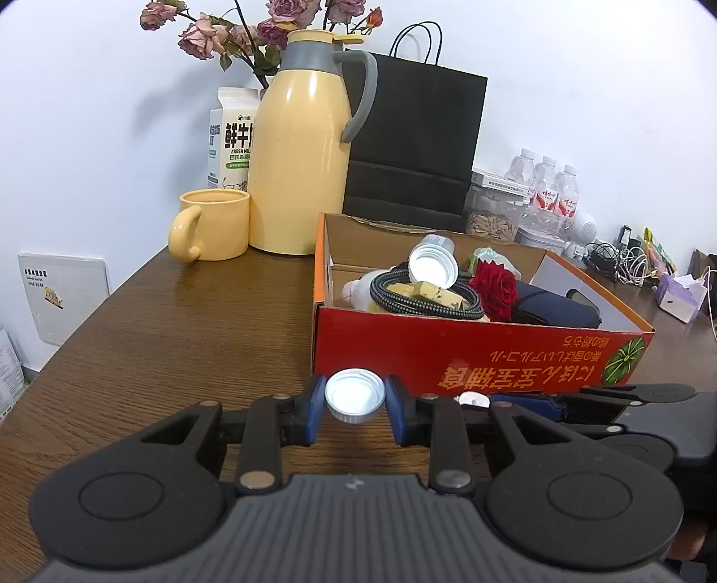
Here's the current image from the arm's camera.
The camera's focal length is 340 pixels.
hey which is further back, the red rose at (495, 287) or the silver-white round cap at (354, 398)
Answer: the red rose
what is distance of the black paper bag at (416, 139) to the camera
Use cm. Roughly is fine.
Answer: 51 cm
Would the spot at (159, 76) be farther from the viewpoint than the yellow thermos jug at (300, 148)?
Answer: yes
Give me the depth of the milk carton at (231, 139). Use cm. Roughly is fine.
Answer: 44 cm
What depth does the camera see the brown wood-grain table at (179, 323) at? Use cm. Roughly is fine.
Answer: 27 cm
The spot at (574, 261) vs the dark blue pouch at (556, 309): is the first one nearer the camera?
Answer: no
